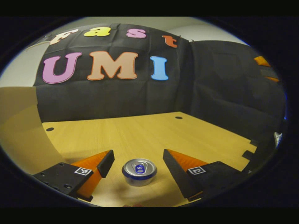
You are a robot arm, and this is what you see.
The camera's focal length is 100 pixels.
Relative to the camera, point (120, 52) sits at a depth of 0.591 metres.
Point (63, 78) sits 0.450 metres from the camera.
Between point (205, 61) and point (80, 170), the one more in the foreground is point (80, 170).
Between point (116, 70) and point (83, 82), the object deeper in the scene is point (116, 70).
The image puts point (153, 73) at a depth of 0.733 metres.
